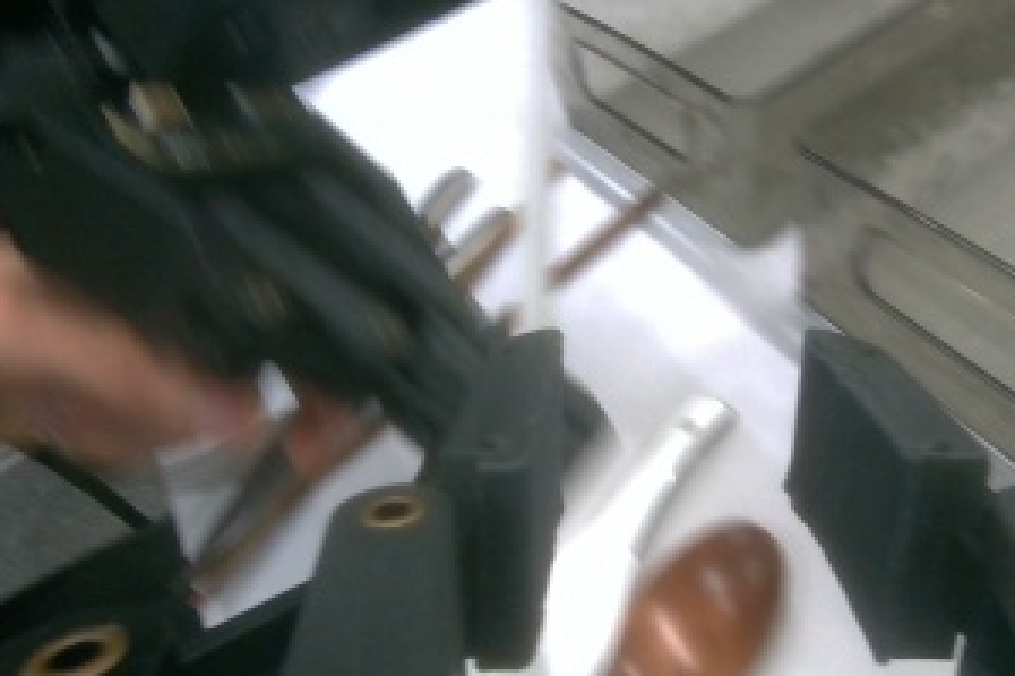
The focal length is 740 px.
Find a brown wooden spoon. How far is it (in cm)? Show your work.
Pixel: (700, 613)
Opposite edges: (628, 612), (746, 671)
Apparent size = sqrt((746 - 628)^2 + (671 - 612)^2) = 132 px
Actual size: about 3.7 cm
Distance from the camera = focal length * actual size / apparent size = 740 * 3.7 / 132 = 20.7 cm
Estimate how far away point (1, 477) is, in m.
1.155
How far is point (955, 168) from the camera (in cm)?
32.4
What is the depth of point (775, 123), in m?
0.277
